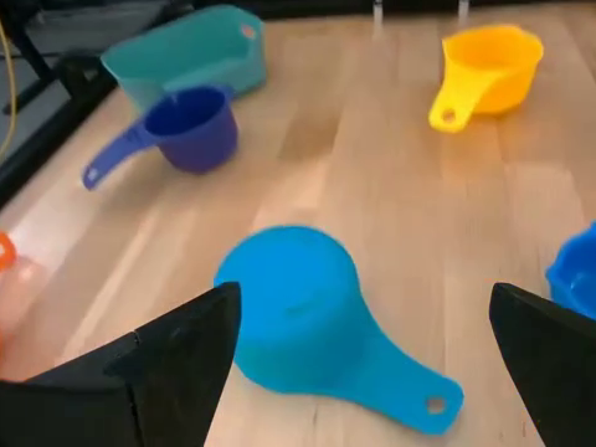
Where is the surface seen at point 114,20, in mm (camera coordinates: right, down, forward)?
(-1403, -1561, 3190)

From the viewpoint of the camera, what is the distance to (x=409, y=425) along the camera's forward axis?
0.19 metres

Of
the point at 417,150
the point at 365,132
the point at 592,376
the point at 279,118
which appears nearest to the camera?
the point at 592,376

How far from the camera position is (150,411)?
6.6 cm

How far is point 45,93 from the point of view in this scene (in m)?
2.56

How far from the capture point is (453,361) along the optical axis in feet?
0.70

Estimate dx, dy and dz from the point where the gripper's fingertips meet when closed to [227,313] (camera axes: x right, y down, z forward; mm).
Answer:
(-34, 1, -12)

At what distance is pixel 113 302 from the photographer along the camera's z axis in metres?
0.28

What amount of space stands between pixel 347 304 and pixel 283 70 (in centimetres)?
35.6

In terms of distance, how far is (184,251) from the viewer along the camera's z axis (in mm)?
306

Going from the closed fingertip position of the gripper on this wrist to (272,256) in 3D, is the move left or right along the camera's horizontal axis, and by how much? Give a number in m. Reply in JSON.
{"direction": "left", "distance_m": 0.031}

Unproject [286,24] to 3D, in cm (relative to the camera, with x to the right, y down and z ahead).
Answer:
(-1.6, -27.7, 56.2)

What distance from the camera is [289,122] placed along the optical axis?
0.40m

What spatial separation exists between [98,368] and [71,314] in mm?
257

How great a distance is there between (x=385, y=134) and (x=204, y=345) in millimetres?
309

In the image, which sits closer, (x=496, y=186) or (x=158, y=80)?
(x=496, y=186)

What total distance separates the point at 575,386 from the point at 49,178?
1.467ft

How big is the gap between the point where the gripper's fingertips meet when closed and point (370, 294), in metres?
0.15

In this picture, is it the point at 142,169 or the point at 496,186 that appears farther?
the point at 142,169

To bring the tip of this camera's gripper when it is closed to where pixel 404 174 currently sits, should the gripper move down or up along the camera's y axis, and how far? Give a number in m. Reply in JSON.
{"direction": "up", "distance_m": 0.060}

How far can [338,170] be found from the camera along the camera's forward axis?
0.34 metres

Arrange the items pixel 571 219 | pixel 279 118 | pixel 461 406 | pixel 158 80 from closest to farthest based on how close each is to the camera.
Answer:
pixel 461 406
pixel 571 219
pixel 279 118
pixel 158 80

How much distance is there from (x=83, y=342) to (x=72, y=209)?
144 mm

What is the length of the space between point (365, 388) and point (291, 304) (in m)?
0.06

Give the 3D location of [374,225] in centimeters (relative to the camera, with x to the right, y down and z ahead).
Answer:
(5.6, 0.1, 28.9)

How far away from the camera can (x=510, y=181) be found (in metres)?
0.29

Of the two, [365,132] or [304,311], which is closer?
[304,311]
